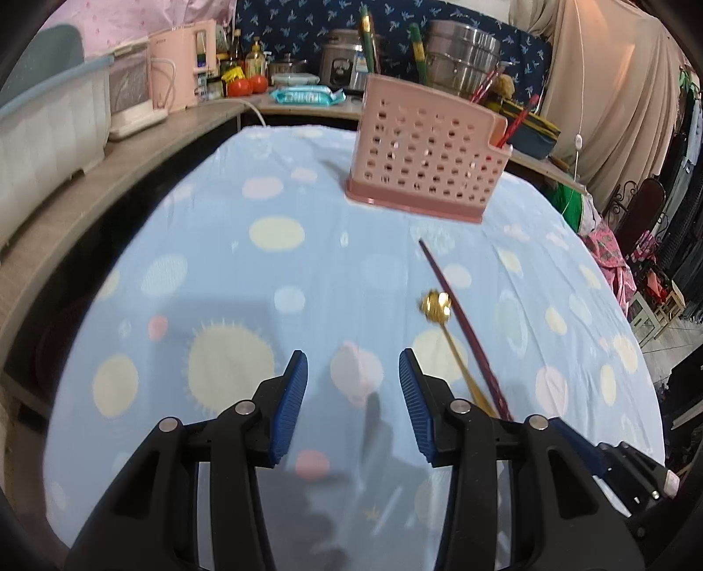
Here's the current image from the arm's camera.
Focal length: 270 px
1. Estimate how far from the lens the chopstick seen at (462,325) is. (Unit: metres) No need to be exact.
0.21 metres from the camera.
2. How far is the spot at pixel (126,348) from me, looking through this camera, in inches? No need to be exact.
Maybe 6 inches.
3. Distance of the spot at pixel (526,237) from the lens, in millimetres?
About 322 millimetres.
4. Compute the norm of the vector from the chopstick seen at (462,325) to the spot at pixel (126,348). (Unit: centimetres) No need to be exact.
Just about 26 centimetres.
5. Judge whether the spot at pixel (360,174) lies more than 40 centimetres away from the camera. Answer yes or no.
No
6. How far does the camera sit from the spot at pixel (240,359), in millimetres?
Estimated at 160 millimetres.
